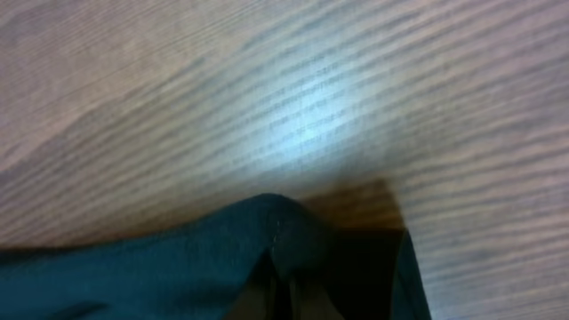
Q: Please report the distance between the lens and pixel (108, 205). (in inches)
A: approx. 9.5 in
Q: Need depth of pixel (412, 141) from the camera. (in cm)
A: approx. 18.7 cm
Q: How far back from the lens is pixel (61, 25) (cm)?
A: approx. 23.9 cm
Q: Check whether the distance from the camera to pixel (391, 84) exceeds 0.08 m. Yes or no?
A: yes
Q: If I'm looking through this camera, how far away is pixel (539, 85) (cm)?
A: approx. 17.0 cm
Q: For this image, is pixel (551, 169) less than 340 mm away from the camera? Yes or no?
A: yes
